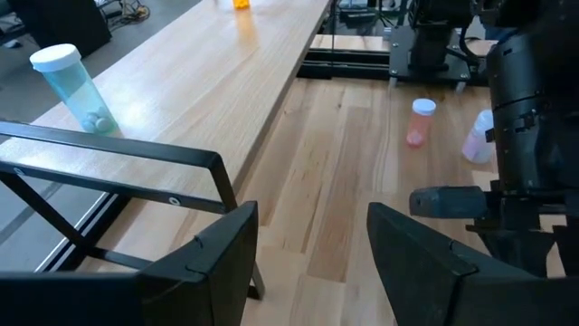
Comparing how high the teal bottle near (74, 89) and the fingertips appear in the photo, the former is higher.
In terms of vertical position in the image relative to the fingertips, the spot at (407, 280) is further down.
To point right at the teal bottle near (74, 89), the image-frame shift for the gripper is up.
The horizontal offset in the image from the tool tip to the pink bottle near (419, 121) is 15.0 cm right.
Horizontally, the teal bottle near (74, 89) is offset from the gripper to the left.
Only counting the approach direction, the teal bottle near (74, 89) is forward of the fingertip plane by 10.4 cm.
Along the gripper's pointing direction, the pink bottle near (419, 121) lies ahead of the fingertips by 26.8 cm.
